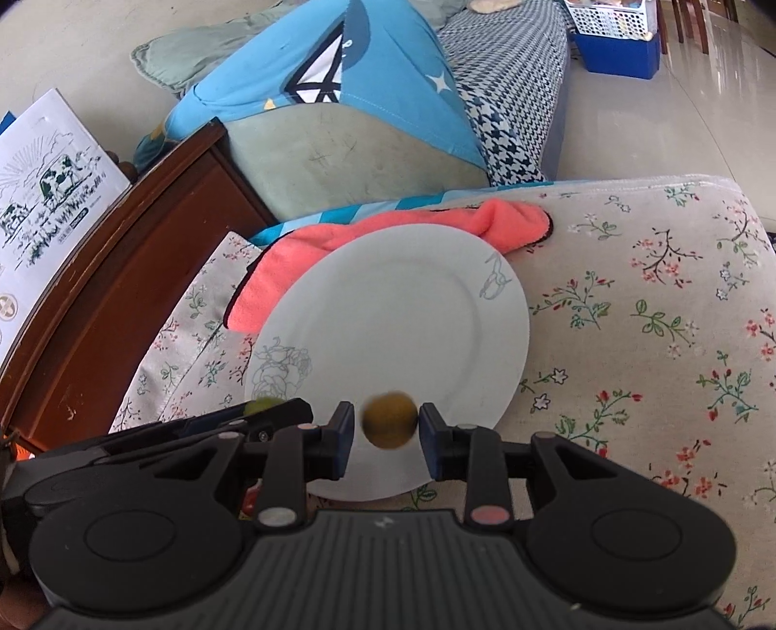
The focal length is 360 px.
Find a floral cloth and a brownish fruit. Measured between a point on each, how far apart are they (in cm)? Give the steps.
Floral cloth: pixel (650, 290), depth ≈ 17.9 cm
Brownish fruit: pixel (389, 418), depth ≈ 13.3 cm
Difference in the image plane ≈ 17.4 cm
Depth difference = 17.9 - 13.3 = 4.6 cm
Distance = sqrt(difference in the image plane^2 + depth difference^2) = sqrt(17.4^2 + 4.6^2) = 18.0 cm
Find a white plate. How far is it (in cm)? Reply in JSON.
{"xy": [421, 311], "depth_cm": 23.9}
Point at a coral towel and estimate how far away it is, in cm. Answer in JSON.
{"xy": [510, 226], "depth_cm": 24.2}
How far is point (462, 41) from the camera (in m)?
0.656
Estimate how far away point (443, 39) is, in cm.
76.6
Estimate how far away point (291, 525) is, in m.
0.054
